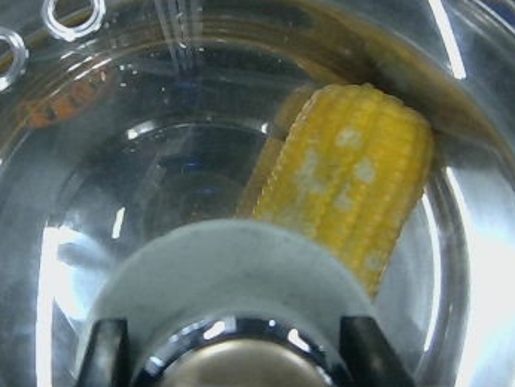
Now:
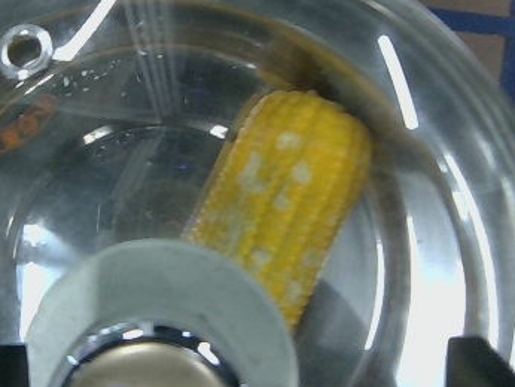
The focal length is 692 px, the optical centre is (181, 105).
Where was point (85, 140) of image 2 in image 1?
[124, 136]
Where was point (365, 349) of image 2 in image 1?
[422, 357]
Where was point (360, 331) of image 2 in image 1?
[417, 338]
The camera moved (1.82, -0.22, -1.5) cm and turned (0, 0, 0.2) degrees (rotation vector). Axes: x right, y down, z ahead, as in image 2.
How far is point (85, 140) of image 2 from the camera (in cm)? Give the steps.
Same point in image 1: (124, 136)
Lens distortion: small
With the camera's turn undone = (124, 136) rotated by (0, 0, -0.2) degrees = (124, 136)
Disparity in x = 124 - 85 = 39 px
Pixels from centre = 124 - 181 = -57 px
Depth = (focal length · move right - pixels from centre · move ahead) / disparity = (692 · 1.82 - (-57) · (-1.5)) / 39 = (1259.44 - 85.5) / 39 = 1173.94 / 39 = 30.1 cm
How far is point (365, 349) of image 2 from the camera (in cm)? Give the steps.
Same point in image 1: (422, 357)
Lens distortion: small
With the camera's turn undone = (422, 357) rotated by (0, 0, -0.2) degrees = (423, 356)
Disparity in x = 423 - 365 = 58 px
Pixels from centre = 423 - 181 = 242 px
Depth = (focal length · move right - pixels from centre · move ahead) / disparity = (692 · 1.82 - 242 · (-1.5)) / 58 = (1259.44 - (-363)) / 58 = 1622.44 / 58 = 28.0 cm
